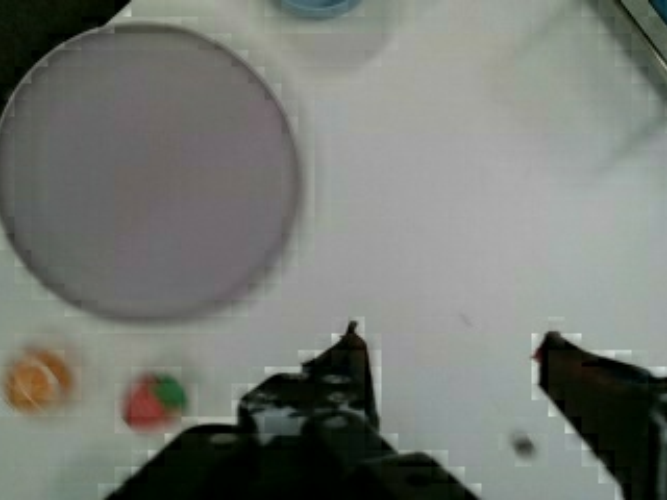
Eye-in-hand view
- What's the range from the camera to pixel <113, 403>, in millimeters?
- About 543 mm from the camera.
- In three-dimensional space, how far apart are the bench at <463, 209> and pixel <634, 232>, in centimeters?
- The distance is about 14.5 cm.
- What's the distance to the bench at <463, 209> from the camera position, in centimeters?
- I'd say 54.5 cm.
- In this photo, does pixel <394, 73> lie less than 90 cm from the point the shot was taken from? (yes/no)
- yes
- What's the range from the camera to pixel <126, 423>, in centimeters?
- Looks like 54.2 cm.
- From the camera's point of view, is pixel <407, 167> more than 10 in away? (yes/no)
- yes
